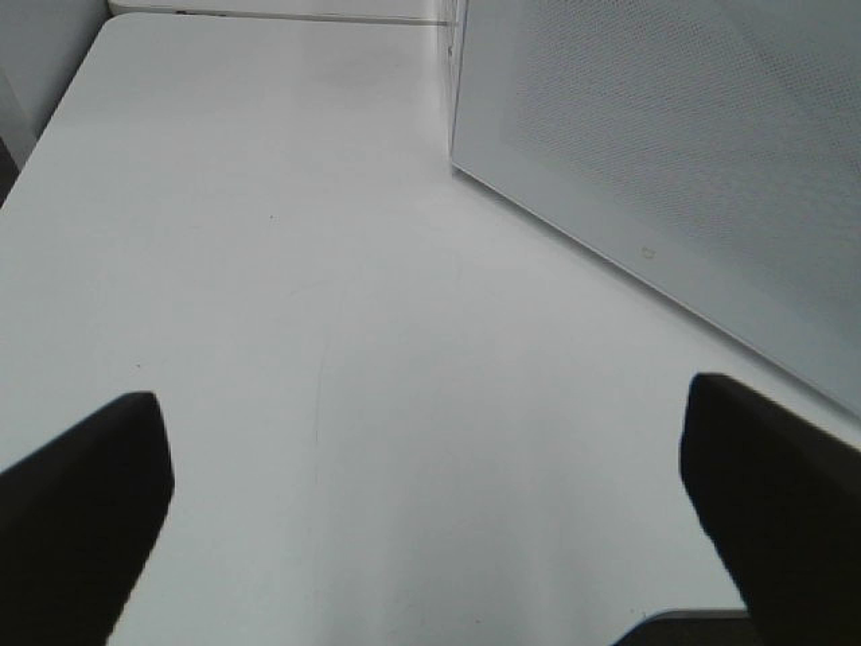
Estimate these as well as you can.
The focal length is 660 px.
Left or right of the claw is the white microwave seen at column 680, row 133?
Pretty sure it's right.
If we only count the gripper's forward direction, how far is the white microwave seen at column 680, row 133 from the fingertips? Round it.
The white microwave seen at column 680, row 133: 11 inches.
